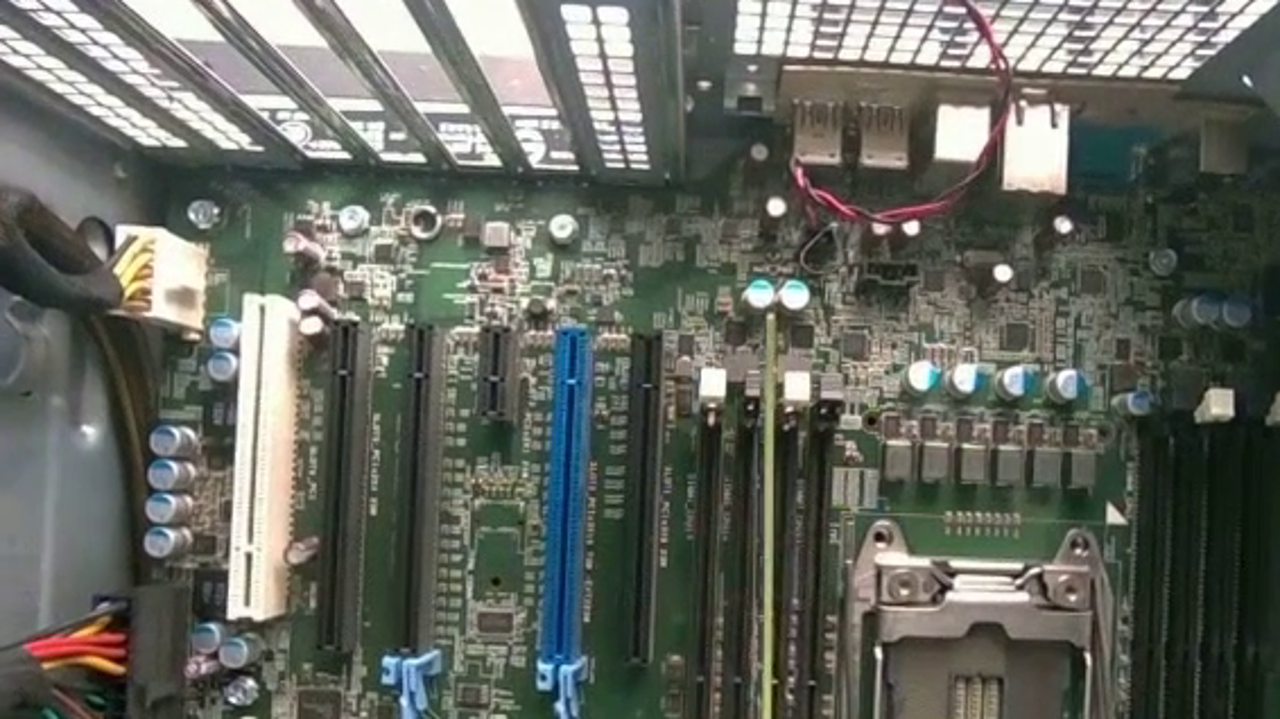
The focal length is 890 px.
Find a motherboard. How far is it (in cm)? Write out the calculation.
Pixel: (555, 471)
Edge pixels: (192, 592), (1136, 546)
Size in pixels = sqrt((1136 - 192)^2 + (592 - 546)^2) = 945 px
Real size: about 26.4 cm
Depth = focal length * real size / size in pixels = 890 * 26.4 / 945 = 24.9 cm
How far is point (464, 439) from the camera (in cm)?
24.9
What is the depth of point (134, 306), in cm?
22.1
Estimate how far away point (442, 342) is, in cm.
24.6
